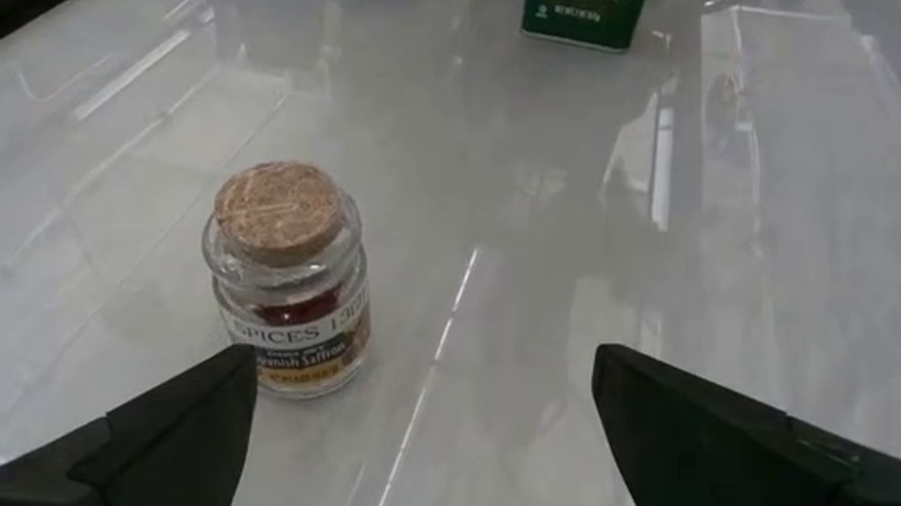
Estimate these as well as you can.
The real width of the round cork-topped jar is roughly 3.8 cm.
